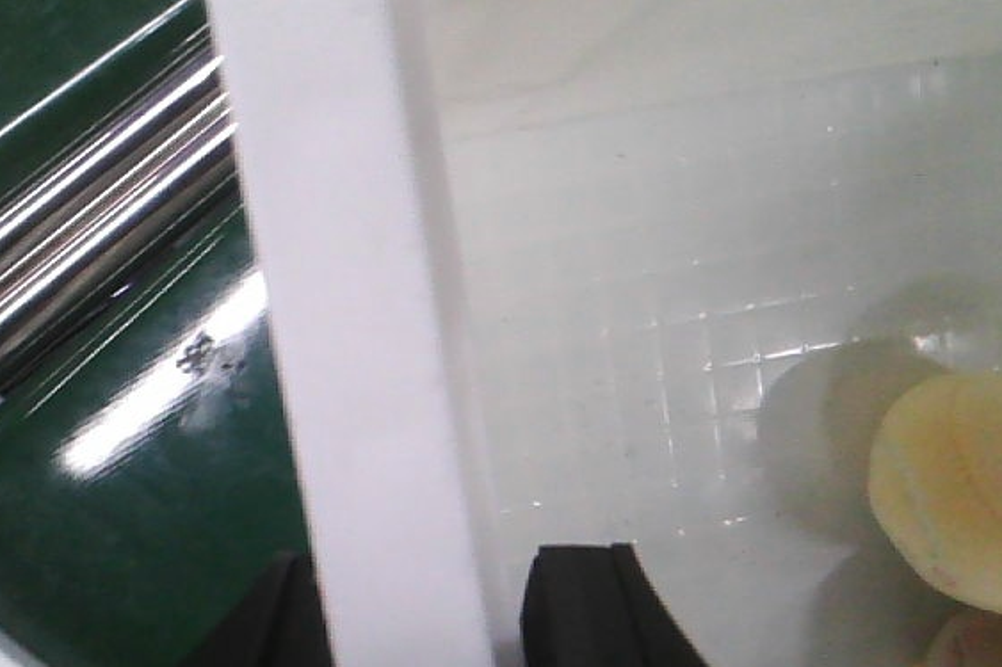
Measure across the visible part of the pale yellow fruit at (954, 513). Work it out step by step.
Physical size ≈ 7.0 cm
Opposite edges: (954, 374), (954, 596)
Size in pixels = 596 − 374 = 222 px
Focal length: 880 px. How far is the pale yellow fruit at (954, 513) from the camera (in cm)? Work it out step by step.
Depth = focal length × physical size / size in pixels = 880 × 7.0 / 222 = 27.7 cm
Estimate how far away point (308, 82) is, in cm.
9.0
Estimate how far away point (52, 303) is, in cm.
39.8
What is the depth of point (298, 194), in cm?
9.0
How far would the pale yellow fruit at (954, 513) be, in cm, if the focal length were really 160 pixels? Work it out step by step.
Depth = focal length × physical size / size in pixels = 160 × 7.0 / 222 = 5.0 cm
